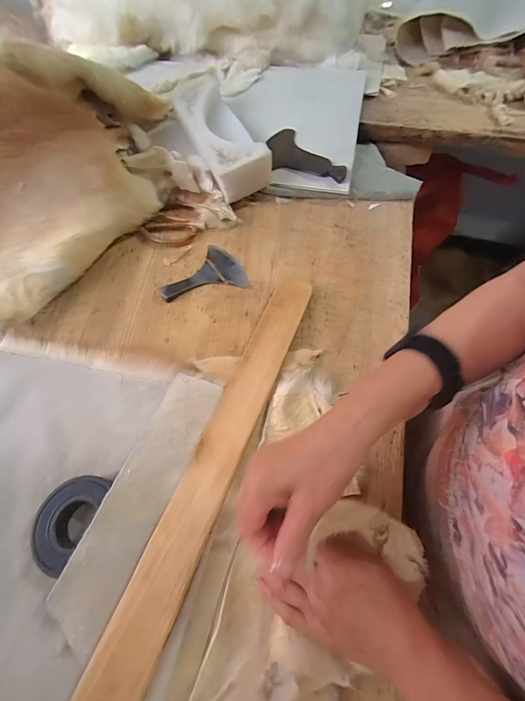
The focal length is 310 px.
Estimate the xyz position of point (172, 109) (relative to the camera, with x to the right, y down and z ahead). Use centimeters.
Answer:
(-17.1, -45.8, 59.6)

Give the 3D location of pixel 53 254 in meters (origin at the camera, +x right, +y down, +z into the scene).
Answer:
(-0.293, -0.134, 0.439)

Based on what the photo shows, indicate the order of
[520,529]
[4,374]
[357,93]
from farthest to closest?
[357,93]
[4,374]
[520,529]

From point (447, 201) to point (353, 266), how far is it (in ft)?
2.147

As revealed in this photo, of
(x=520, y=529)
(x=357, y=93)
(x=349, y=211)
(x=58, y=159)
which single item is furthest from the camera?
(x=357, y=93)

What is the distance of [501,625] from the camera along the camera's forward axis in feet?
0.722

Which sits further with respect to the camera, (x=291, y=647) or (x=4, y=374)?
(x=4, y=374)

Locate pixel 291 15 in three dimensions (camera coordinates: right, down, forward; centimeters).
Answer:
(5.4, -61.9, 58.1)

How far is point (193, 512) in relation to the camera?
31.6cm

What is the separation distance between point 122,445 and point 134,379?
3.13 inches

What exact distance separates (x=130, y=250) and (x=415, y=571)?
567 mm

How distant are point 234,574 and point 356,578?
11.6cm

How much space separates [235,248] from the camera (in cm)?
51.7

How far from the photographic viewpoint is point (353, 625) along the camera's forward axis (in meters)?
0.257

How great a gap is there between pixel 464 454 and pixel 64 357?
1.530ft

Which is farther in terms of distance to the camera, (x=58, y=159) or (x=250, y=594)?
(x=58, y=159)

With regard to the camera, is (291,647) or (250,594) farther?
(250,594)

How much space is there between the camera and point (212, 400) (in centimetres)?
37.9

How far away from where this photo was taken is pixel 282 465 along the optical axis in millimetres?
225

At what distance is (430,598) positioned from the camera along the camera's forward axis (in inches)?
14.33

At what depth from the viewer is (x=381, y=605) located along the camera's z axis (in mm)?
255

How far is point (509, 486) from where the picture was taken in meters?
0.207
